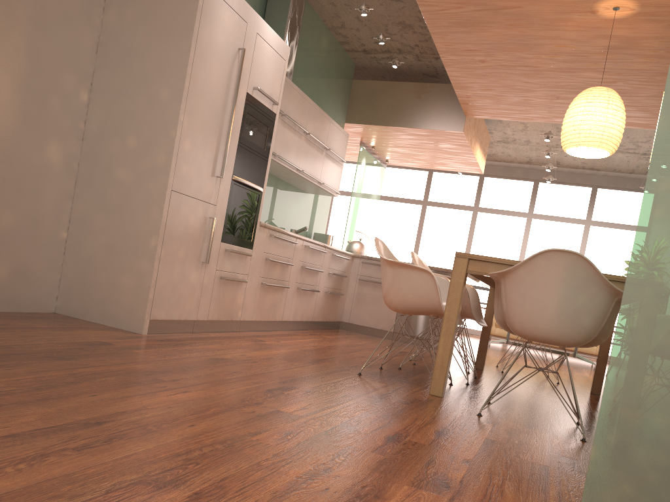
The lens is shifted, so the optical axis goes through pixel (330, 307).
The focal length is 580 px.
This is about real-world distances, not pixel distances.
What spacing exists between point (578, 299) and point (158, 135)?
257cm

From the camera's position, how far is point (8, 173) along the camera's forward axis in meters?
3.30

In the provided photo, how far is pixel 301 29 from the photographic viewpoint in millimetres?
6077

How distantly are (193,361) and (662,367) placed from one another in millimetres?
2111

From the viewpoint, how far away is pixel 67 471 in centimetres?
128

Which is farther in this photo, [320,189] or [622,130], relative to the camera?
[320,189]

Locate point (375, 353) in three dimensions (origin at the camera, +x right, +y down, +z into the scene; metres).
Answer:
(0.38, 0.39, 4.82)

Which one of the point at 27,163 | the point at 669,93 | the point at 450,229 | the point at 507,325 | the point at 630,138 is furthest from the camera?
the point at 450,229

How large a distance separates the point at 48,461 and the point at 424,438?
1.33 metres

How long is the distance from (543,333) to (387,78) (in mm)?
6041

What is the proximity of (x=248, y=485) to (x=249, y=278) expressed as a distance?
10.9 feet

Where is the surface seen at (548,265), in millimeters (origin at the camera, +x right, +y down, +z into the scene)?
(1020, -197, 2703)

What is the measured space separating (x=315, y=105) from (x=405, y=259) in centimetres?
625

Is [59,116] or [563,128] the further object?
[563,128]

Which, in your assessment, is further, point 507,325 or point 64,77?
point 64,77

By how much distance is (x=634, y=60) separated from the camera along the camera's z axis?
4809mm

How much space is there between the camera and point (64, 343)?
2783 millimetres

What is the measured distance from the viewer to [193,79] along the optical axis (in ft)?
11.6

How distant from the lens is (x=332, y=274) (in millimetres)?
6127

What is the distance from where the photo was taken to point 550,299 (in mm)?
2734

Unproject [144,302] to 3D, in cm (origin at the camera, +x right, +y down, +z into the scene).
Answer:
(-114, -2, 353)

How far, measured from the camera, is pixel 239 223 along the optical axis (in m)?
4.33

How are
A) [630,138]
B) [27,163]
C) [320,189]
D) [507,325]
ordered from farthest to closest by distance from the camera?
[630,138] > [320,189] > [27,163] > [507,325]
